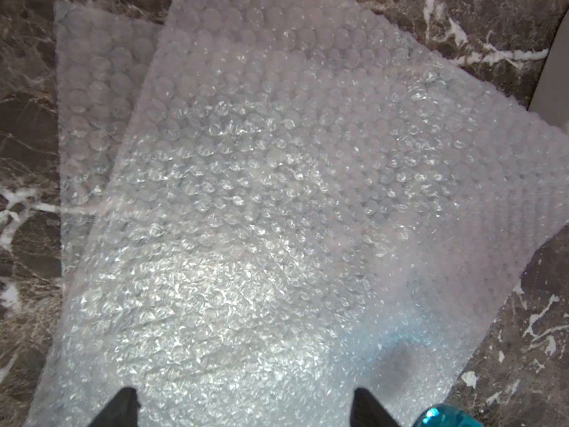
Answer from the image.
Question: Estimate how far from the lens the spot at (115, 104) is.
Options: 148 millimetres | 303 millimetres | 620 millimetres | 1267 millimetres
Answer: 148 millimetres

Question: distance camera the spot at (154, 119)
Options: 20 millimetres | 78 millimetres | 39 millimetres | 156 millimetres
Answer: 156 millimetres

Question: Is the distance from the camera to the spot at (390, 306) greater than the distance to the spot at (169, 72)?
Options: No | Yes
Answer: Yes

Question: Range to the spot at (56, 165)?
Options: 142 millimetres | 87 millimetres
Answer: 142 millimetres

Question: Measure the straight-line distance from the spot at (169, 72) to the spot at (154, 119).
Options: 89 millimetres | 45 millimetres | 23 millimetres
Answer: 23 millimetres

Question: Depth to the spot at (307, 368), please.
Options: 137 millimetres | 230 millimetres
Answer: 230 millimetres

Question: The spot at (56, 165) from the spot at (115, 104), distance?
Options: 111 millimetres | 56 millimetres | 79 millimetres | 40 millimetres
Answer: 40 millimetres

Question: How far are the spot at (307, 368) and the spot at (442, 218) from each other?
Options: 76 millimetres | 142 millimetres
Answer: 142 millimetres

